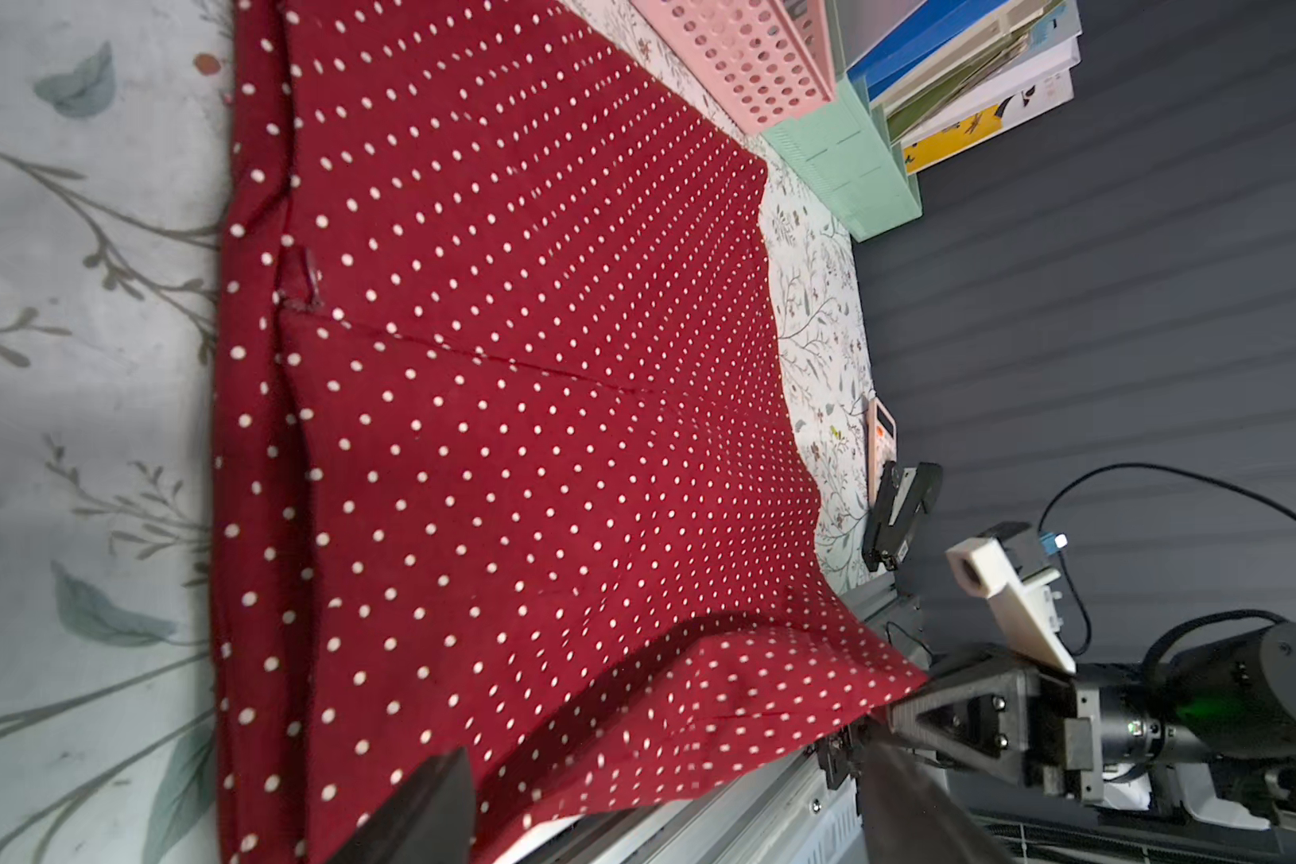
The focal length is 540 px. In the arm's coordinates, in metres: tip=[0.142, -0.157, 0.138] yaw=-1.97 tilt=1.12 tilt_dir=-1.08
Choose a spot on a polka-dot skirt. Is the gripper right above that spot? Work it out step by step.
Polka-dot skirt: at (514, 571)
Where the gripper would land: (364, 728)
Offset right in the picture: about 0.050 m
Offset up in the picture: about 0.049 m
Picture right, in the arm's axes = (cos(yaw), sin(yaw)) = (cos(-1.97), sin(-1.97)) = (-0.389, -0.921)
Picture up, in the arm's axes = (-sin(yaw), cos(yaw)) = (0.921, -0.389)
Move = offset right * picture right + offset up * picture up = 0.050 * (-0.389, -0.921) + 0.049 * (0.921, -0.389) = (0.026, -0.065) m
Target = tip + move = (0.142, -0.157) + (0.026, -0.065) = (0.168, -0.222) m
Length of the move = sqrt(0.026^2 + (-0.065)^2) = 0.070 m
Lined up (within 0.02 m)? 0.070 >= 0.02, so no
